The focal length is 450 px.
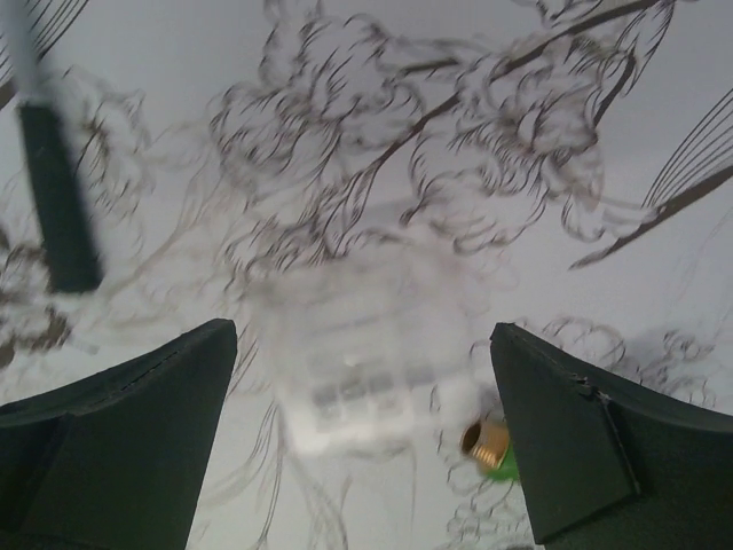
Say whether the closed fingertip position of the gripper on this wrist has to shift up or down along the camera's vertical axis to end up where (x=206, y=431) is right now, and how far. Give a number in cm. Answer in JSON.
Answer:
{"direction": "down", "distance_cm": 2.4}

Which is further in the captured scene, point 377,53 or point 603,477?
point 377,53

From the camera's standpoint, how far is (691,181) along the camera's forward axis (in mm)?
200

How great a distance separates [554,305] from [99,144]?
0.218 metres

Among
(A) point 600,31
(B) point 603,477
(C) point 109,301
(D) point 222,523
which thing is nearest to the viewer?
(B) point 603,477

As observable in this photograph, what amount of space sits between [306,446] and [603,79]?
217 millimetres

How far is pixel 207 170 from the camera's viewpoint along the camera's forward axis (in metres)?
0.197

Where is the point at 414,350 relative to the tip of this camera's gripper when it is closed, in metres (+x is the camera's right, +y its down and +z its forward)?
(0.027, 0.016, 0.066)

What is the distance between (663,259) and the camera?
0.680ft

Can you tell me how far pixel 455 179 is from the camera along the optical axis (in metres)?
0.199

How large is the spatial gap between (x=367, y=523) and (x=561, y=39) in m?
0.247

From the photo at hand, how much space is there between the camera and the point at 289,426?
222 mm

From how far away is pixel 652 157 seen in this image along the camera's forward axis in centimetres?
19.8

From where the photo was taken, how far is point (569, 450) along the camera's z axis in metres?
0.093

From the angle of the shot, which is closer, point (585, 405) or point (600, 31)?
point (585, 405)

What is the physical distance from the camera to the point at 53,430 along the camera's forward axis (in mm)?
64

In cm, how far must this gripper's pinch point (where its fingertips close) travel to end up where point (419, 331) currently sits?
7.1

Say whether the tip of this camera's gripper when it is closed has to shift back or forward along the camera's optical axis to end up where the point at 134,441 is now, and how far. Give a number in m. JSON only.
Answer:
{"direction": "back", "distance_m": 0.063}

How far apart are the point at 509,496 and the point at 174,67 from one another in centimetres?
25.8

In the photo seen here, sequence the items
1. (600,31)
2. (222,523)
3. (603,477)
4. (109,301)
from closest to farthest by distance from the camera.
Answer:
1. (603,477)
2. (600,31)
3. (109,301)
4. (222,523)

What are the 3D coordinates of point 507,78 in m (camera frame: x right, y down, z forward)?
(0.059, -0.085, 0.191)

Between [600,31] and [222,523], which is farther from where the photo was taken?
[222,523]

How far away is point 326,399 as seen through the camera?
0.719 ft

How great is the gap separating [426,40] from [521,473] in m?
0.167

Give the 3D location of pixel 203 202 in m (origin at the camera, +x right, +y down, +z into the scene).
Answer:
(-0.074, -0.034, 0.200)

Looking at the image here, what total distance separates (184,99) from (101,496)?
165mm

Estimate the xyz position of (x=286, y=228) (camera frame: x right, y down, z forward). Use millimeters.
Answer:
(-37, -22, 203)
